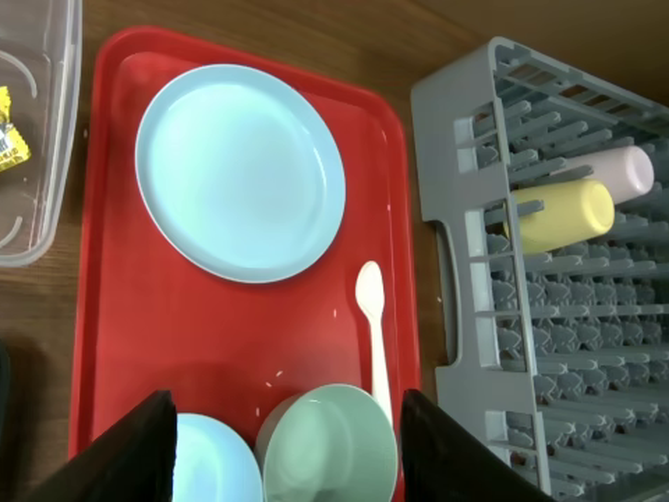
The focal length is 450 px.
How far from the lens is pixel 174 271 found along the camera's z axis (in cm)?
33.6

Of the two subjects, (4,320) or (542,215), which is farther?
(542,215)

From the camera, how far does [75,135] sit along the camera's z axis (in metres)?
0.311

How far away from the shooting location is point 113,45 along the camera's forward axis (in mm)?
330

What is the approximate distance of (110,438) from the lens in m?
0.068

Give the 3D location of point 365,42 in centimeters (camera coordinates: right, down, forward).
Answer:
(3.3, -22.7, 49.6)

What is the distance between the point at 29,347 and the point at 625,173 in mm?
588

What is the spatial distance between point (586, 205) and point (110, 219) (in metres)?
0.427

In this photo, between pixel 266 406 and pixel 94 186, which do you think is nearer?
pixel 94 186

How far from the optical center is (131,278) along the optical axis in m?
0.317

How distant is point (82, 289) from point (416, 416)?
0.896ft

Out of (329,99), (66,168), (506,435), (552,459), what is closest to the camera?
(66,168)

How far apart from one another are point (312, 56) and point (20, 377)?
37.6 centimetres

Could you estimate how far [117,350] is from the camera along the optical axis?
0.303 metres

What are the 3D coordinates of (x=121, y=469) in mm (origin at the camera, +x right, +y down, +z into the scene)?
(-31, 32, 63)

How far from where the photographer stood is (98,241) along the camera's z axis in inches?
12.08

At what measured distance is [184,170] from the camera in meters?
0.351
